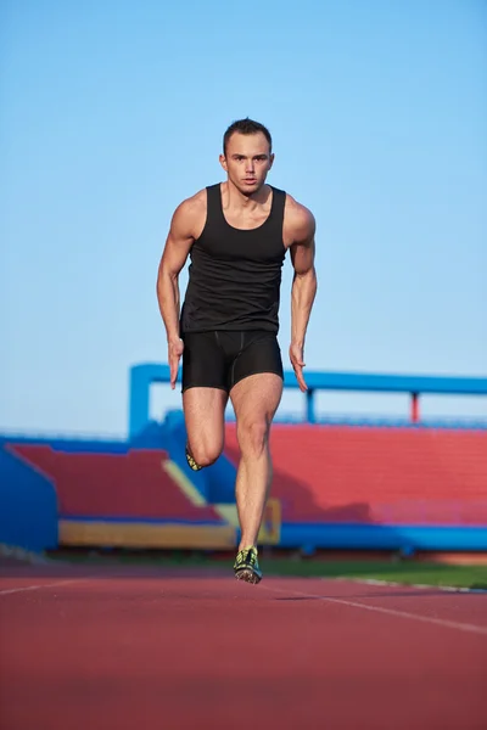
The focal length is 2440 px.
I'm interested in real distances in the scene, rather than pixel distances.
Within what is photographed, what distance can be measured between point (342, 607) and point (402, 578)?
59.2 ft

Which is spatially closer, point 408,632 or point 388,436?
point 408,632

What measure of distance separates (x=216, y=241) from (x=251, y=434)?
1112mm

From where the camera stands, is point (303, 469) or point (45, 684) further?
point (303, 469)

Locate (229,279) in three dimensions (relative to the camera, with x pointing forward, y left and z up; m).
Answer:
(13.24, 0.08, 0.47)

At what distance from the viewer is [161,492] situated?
6066 centimetres

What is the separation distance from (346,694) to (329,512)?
55832mm

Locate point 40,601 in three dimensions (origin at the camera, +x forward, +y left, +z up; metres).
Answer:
(11.80, 0.98, -1.14)

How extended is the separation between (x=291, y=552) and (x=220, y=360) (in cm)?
4369

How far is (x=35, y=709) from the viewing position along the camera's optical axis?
4703 millimetres

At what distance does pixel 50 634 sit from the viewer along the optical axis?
7.77m

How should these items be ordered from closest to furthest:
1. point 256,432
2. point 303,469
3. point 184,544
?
point 256,432 < point 184,544 < point 303,469

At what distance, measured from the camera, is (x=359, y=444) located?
7169 centimetres

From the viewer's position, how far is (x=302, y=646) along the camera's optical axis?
714cm

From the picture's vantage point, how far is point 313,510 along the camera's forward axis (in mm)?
61031

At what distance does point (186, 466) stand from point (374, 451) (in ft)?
26.0

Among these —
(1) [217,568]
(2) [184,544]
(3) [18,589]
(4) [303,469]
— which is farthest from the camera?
(4) [303,469]

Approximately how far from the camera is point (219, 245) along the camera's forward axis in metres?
13.1

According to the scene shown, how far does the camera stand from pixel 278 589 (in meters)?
17.2

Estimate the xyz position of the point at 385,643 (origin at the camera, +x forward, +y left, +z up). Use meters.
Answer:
(7.36, -0.43, -0.84)

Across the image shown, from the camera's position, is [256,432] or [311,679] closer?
[311,679]

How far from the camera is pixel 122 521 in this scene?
5262 centimetres

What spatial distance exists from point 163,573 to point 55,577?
266 inches
